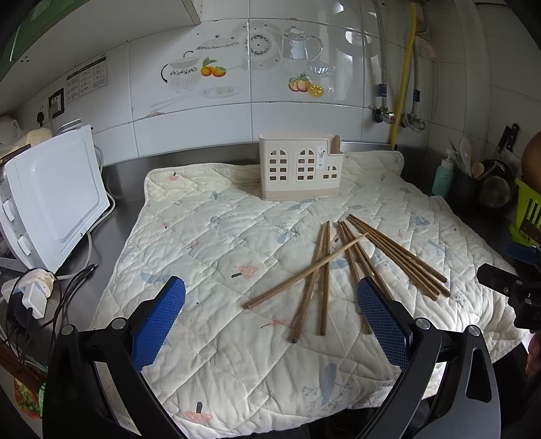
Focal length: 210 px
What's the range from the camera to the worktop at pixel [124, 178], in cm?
51.0cm
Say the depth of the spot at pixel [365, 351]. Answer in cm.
18.0cm
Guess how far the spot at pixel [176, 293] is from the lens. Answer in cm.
10.2cm
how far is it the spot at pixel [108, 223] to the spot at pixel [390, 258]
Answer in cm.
63.6cm
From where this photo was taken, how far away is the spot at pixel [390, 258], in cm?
30.3cm
